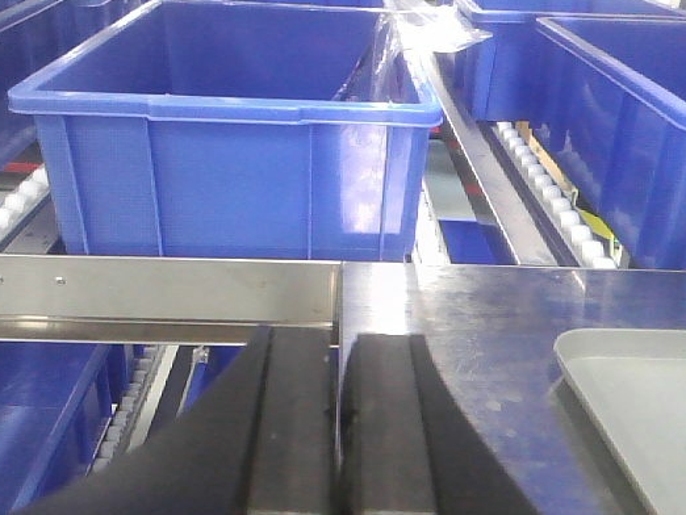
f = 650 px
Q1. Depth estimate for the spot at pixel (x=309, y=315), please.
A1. approximately 59.8 centimeters

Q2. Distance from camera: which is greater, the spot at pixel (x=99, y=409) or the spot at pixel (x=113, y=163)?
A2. the spot at pixel (x=99, y=409)

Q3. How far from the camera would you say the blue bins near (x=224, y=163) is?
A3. approximately 54.0 centimeters

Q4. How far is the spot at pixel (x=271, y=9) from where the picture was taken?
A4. approximately 91.4 centimeters

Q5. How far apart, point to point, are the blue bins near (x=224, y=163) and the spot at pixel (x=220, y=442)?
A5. approximately 47.7 centimeters

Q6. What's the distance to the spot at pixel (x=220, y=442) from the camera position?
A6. approximately 8.2 centimeters

